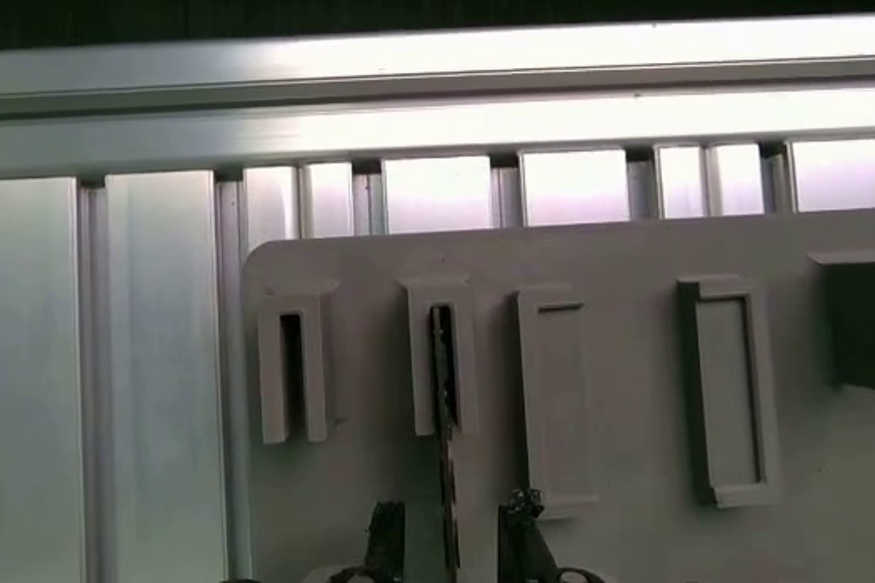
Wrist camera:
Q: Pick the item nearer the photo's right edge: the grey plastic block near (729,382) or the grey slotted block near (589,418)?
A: the grey plastic block
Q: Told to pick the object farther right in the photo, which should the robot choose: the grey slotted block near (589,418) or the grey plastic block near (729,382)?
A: the grey plastic block
